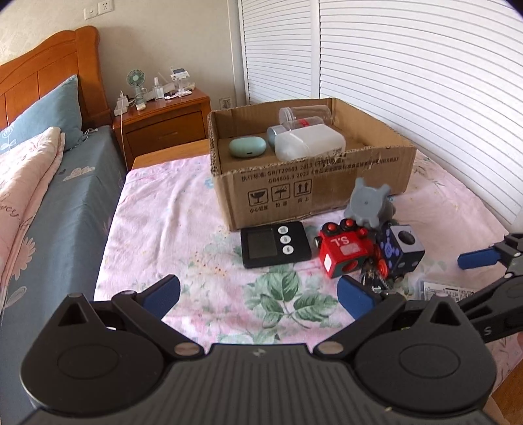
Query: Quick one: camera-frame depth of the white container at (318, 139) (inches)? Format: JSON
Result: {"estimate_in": 12.2}
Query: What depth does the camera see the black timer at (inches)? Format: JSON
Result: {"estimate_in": 9.8}
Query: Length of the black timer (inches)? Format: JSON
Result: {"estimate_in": 2.7}
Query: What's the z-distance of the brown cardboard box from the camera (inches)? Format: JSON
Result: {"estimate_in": 9.6}
